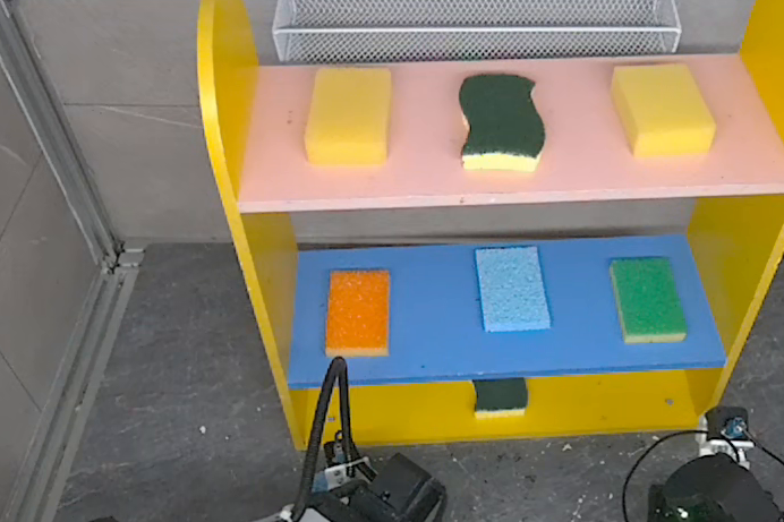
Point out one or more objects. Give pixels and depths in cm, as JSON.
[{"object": "orange sponge", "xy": [358, 302], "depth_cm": 94.7}, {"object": "bright green sponge", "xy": [649, 306], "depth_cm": 94.4}, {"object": "yellow shelf with coloured boards", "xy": [513, 249], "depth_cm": 100.8}]
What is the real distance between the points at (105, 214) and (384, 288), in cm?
51.6
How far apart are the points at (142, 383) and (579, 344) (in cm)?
57.4
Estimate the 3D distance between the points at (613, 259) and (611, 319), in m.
0.083
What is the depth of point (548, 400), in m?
1.037
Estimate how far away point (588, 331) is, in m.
0.940
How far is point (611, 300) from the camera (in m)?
0.968
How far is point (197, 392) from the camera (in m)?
1.065
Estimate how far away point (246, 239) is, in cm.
72.8
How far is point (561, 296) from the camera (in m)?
0.966
